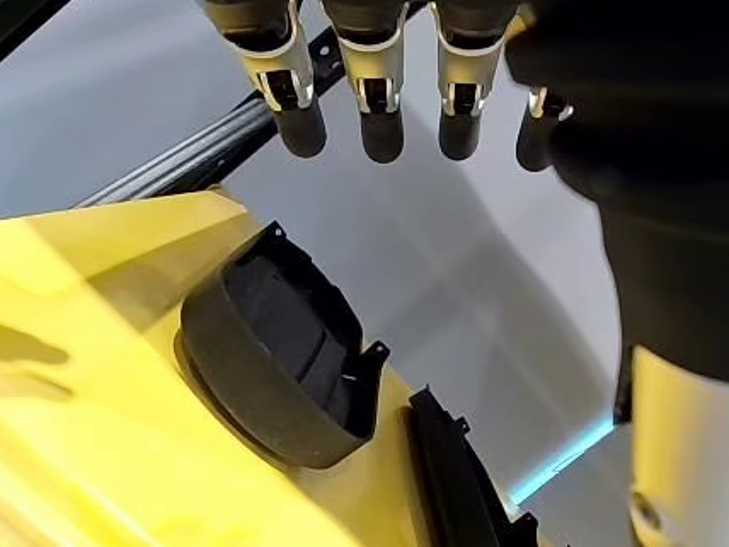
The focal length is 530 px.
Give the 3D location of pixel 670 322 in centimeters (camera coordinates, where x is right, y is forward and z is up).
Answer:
(4.0, 6.6, -0.6)

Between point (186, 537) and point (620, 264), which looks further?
point (186, 537)

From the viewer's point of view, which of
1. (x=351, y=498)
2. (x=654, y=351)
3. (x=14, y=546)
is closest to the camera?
(x=654, y=351)

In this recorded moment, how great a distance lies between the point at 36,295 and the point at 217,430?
0.096m

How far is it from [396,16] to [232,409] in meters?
0.188

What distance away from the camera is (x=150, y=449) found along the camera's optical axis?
0.714 ft

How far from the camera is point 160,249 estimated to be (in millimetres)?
341

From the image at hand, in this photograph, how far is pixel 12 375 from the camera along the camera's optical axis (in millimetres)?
192

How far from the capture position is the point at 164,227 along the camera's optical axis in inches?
14.57

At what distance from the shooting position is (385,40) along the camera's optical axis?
170 millimetres

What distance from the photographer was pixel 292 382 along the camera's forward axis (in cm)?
25.4

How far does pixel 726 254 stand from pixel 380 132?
178 mm

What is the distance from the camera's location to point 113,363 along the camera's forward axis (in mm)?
236

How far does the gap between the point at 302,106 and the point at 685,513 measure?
154 mm

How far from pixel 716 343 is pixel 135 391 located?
0.226 meters

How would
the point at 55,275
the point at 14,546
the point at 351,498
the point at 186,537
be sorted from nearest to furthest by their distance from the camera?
the point at 14,546 < the point at 186,537 < the point at 55,275 < the point at 351,498

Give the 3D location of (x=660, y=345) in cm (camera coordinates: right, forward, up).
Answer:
(4.0, 6.9, -1.0)

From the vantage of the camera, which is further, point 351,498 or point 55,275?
point 351,498

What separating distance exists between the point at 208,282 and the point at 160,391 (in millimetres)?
59

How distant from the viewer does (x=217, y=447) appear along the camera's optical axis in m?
0.252

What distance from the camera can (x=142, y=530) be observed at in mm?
186

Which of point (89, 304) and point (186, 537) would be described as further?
point (89, 304)

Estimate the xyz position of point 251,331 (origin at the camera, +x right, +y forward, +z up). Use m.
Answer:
(-0.053, 0.258, -0.028)
